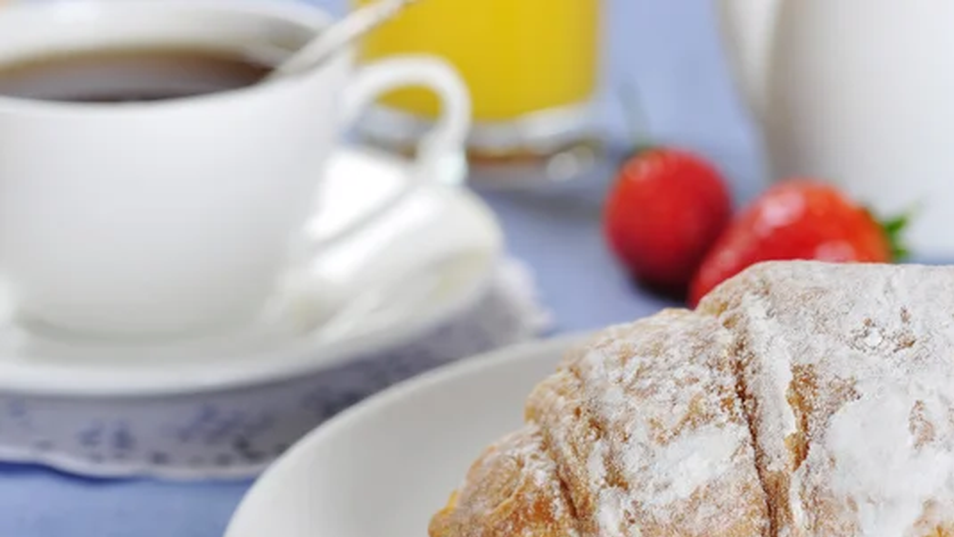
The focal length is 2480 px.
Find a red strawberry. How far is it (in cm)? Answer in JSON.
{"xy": [797, 234], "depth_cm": 52.6}
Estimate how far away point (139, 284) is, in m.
0.51
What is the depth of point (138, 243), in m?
0.51
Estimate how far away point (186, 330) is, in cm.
52.6
